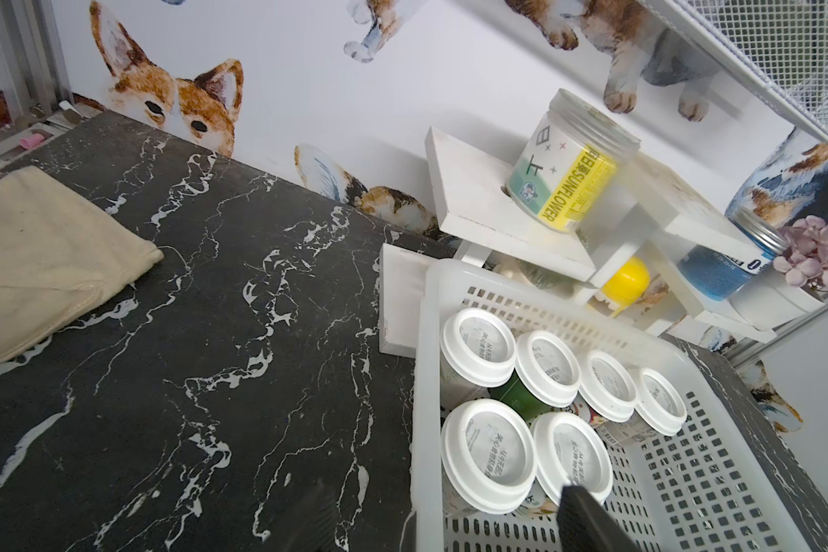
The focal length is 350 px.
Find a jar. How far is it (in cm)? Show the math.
Pixel: (577, 149)
Edge pixels: (530, 138), (602, 189)
Apparent span = sqrt((602 - 530)^2 + (189 - 138)^2) = 88 px
Physical span ≈ 7.5 cm
Depth = focal length * physical span / apparent span = 350 * 7.5 / 88 = 29.8 cm
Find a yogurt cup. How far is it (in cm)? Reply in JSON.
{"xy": [486, 445], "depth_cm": 24.3}
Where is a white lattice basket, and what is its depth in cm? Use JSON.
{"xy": [696, 503], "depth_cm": 35.6}
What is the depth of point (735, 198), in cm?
53.3
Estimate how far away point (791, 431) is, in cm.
66.7
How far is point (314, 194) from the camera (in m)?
0.469
